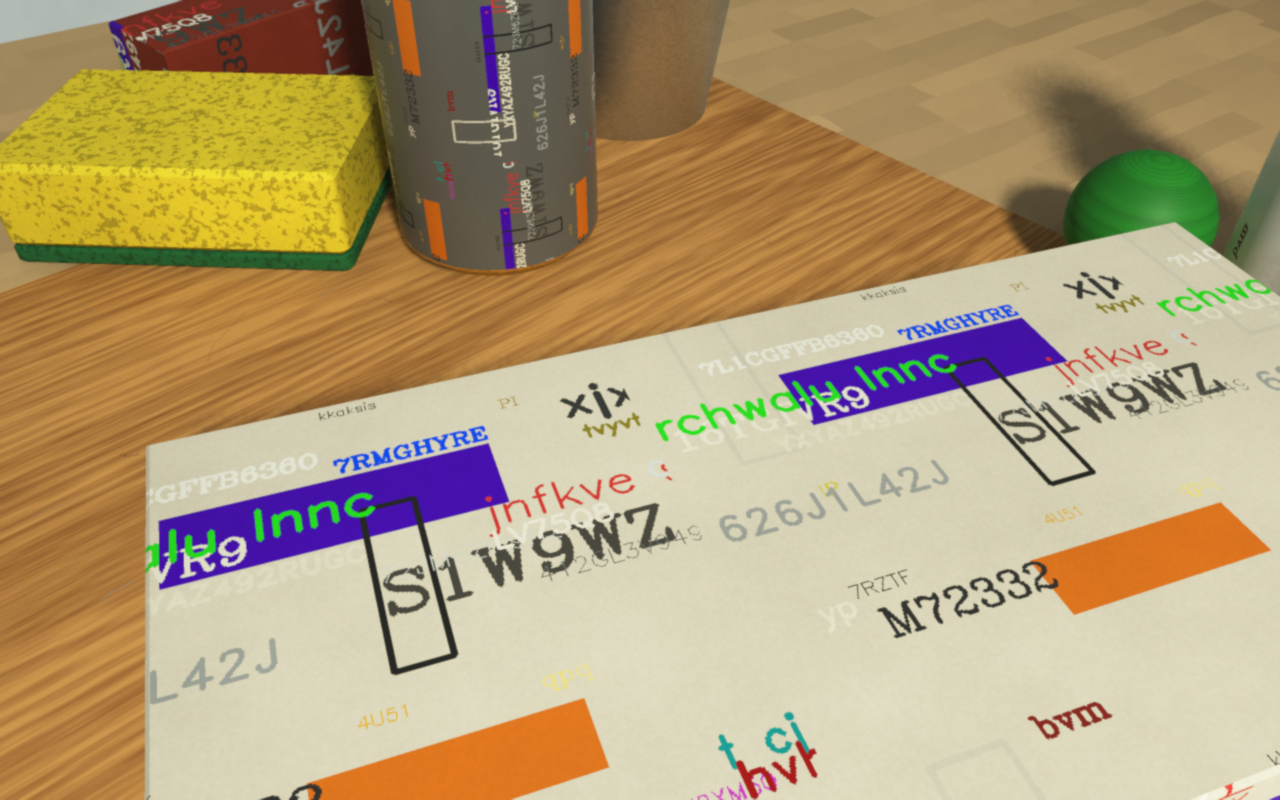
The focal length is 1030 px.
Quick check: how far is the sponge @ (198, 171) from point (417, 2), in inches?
4 in
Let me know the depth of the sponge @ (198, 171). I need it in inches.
12 in
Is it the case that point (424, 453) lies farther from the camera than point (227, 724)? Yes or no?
Yes
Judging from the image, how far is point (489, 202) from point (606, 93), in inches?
4 in
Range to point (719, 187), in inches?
15 in
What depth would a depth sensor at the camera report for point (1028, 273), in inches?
9 in
